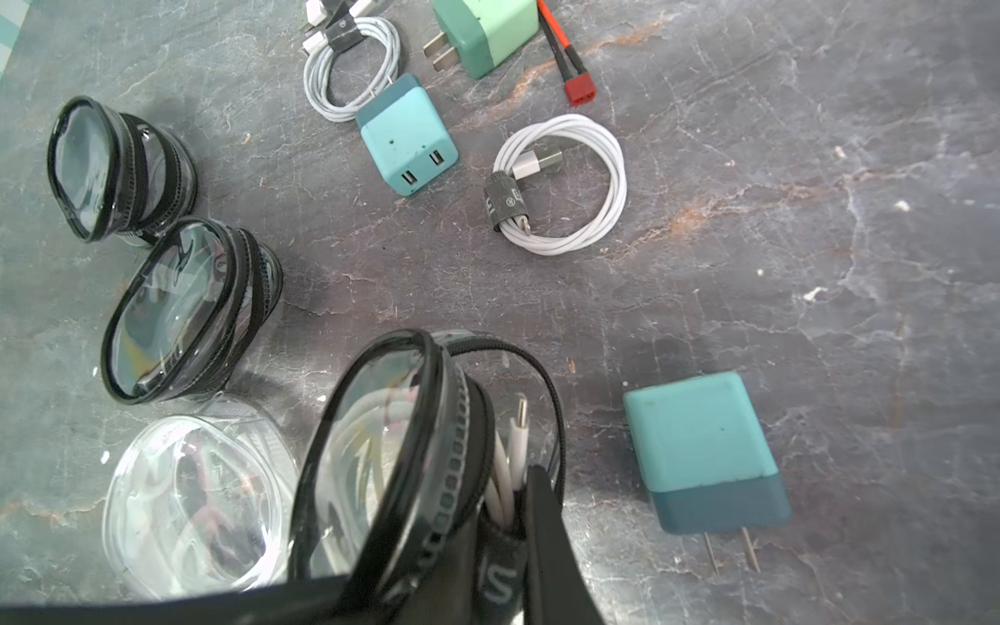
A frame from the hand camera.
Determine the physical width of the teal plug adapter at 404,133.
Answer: 41 millimeters.
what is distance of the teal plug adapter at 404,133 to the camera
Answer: 182 millimeters.
